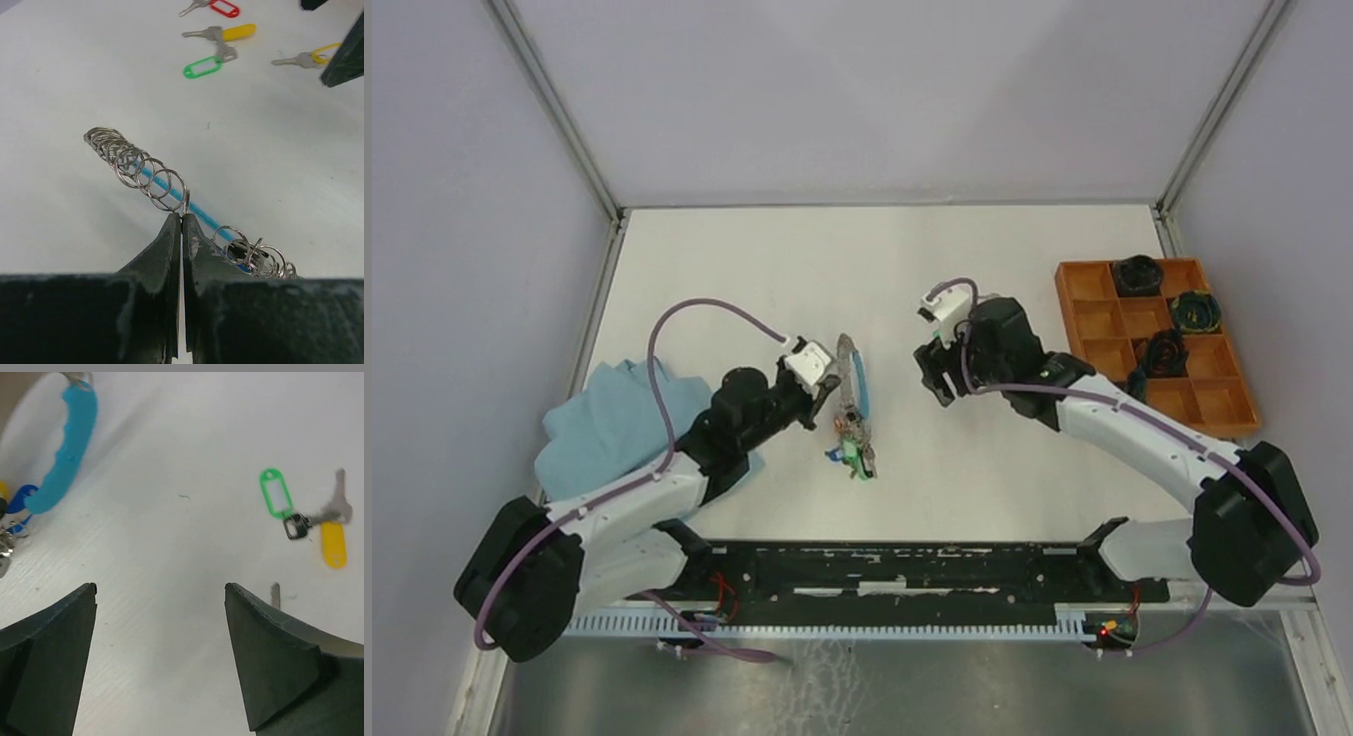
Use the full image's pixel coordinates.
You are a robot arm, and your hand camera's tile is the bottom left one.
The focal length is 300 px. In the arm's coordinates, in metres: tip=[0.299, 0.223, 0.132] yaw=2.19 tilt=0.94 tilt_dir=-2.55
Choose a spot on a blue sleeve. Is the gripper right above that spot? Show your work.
Blue sleeve: at (70, 448)
Where the gripper would land: (156, 579)
Gap right in the picture: about -0.073 m
Gap up in the picture: about 0.111 m
Picture right, in the arm's axes = (cos(yaw), sin(yaw)) = (cos(2.19), sin(2.19)) = (-0.580, 0.814)
Picture up, in the arm's axes = (-sin(yaw), cos(yaw)) = (-0.814, -0.580)
Move = gap right * picture right + gap up * picture up = -0.073 * (-0.580, 0.814) + 0.111 * (-0.814, -0.580) = (-0.048, -0.124) m
Target = tip + move = (0.299, 0.223) + (-0.048, -0.124) = (0.251, 0.099) m
Distance to move = sqrt((-0.048)^2 + (-0.124)^2) = 0.133 m
Lined up (within 0.02 m)? 0.133 >= 0.02, so no
